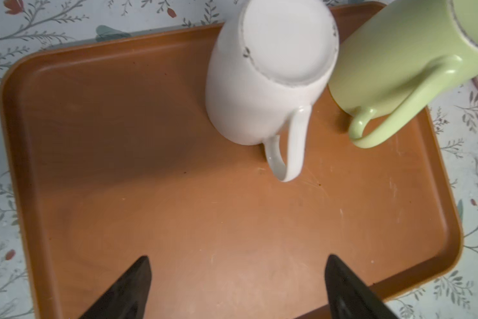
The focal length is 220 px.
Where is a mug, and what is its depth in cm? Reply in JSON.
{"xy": [450, 28], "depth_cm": 12.3}
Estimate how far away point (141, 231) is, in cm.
18.0
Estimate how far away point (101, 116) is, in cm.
18.4
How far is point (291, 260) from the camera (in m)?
0.197
